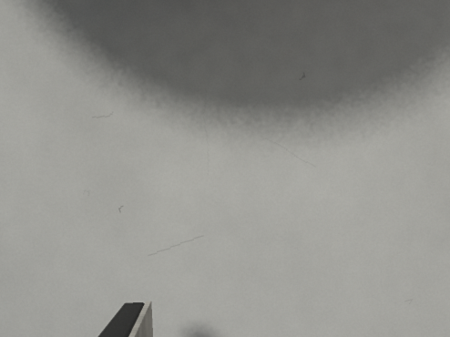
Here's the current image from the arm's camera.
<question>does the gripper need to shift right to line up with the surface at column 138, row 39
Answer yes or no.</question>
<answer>No.</answer>
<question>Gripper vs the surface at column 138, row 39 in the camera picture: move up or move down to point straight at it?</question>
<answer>Up.</answer>
